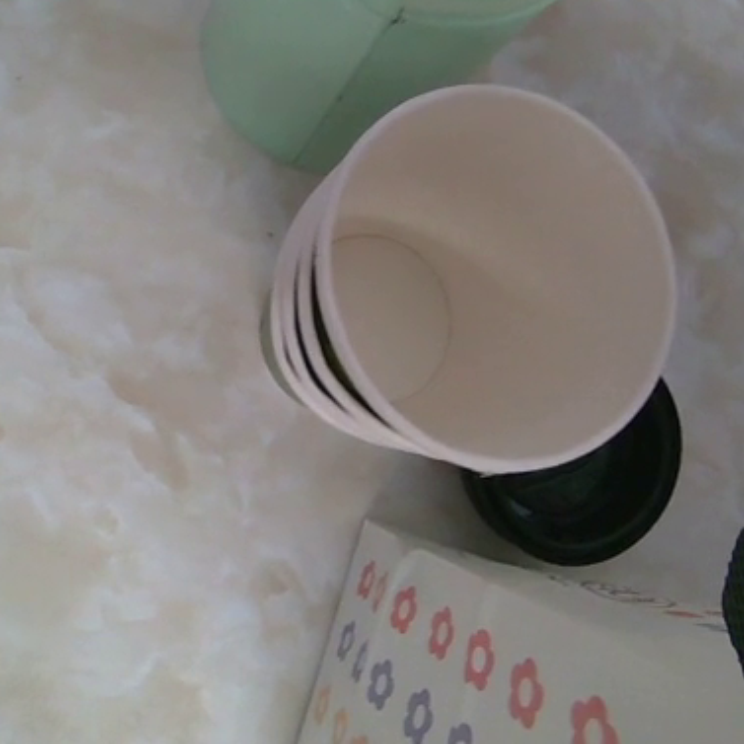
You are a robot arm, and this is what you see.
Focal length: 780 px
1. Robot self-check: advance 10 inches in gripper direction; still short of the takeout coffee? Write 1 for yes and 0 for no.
0
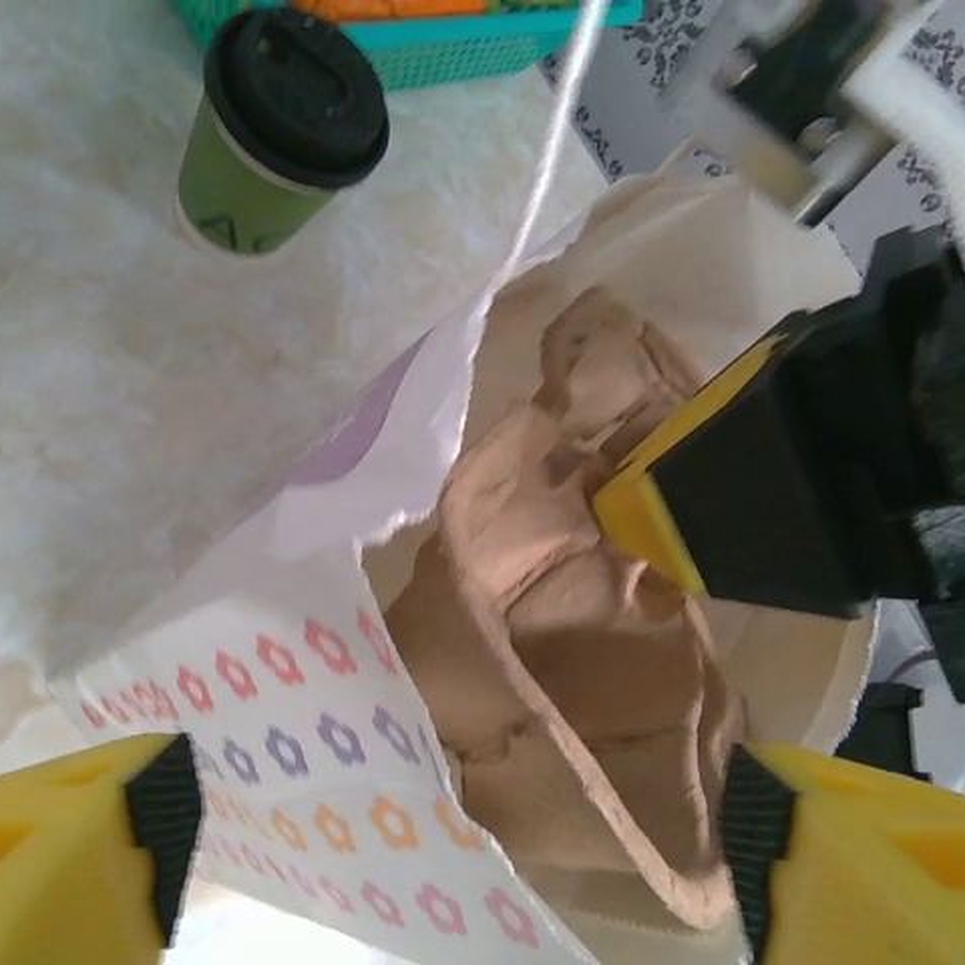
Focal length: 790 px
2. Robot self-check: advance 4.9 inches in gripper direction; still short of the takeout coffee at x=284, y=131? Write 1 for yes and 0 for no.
1
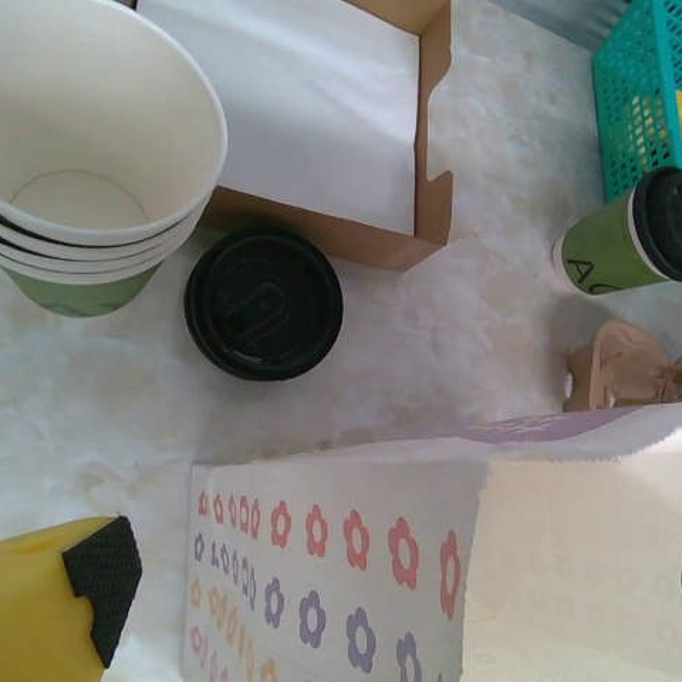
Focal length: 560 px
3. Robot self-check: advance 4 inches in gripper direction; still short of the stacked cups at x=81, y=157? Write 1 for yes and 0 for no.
1
